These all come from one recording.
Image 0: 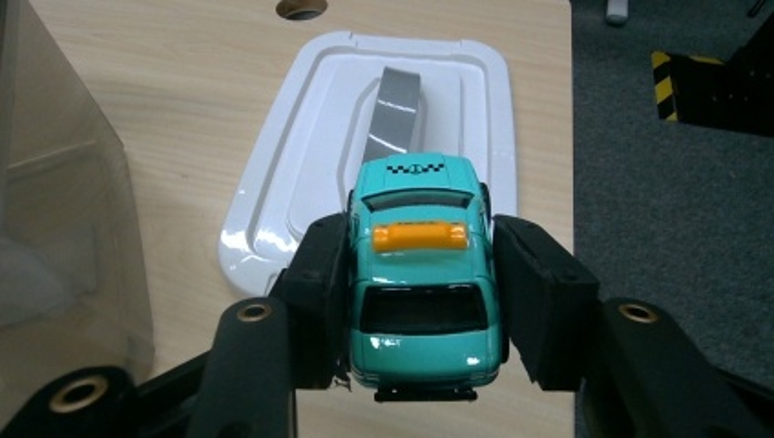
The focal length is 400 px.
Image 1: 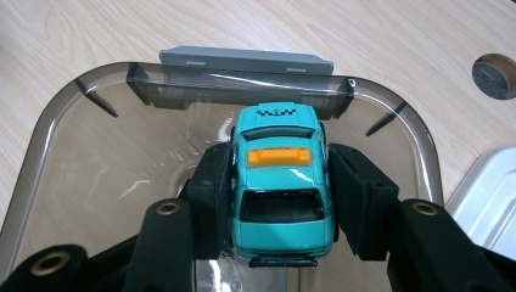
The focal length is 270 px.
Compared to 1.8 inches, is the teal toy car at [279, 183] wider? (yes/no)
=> no
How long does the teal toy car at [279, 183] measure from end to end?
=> about 2.4 inches
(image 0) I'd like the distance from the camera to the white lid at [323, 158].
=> about 10.2 inches
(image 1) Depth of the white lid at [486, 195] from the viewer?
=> about 8.6 inches
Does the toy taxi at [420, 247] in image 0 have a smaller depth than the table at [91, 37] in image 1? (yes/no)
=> yes
